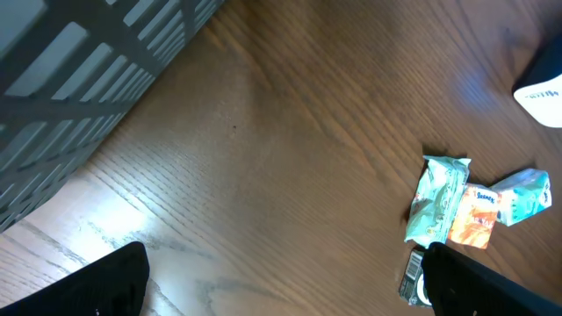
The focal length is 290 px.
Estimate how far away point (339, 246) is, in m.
0.342
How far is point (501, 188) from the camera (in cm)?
36.5
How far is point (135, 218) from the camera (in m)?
0.285
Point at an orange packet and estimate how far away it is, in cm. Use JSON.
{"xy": [477, 211], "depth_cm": 34.9}
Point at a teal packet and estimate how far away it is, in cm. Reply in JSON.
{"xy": [442, 183], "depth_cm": 33.0}
